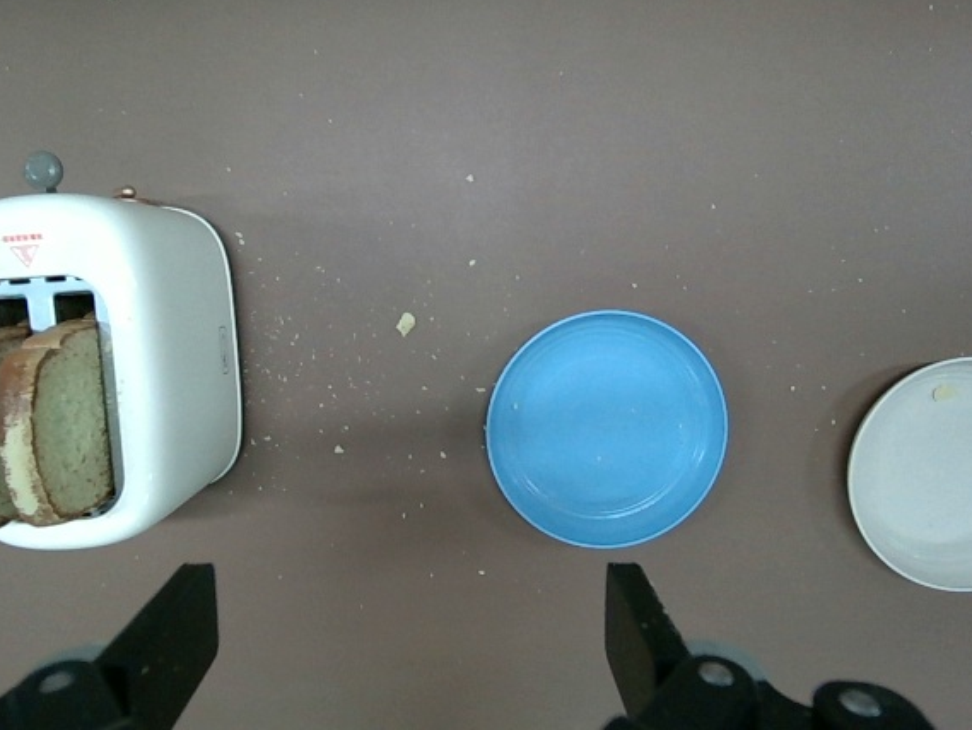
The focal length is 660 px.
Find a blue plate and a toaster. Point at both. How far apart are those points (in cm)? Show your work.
Blue plate: at (607, 414), depth ≈ 55.7 cm
Toaster: at (48, 259), depth ≈ 39.3 cm
Offset across the image ≈ 38.9 cm
Depth offset = 55.7 - 39.3 = 16.4 cm
Distance = √(offset across the image² + depth offset²) = √(38.9² + 16.4²) = 42.2 cm
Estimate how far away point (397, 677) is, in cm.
58.0
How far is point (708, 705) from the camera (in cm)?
9.6
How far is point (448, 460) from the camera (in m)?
0.566
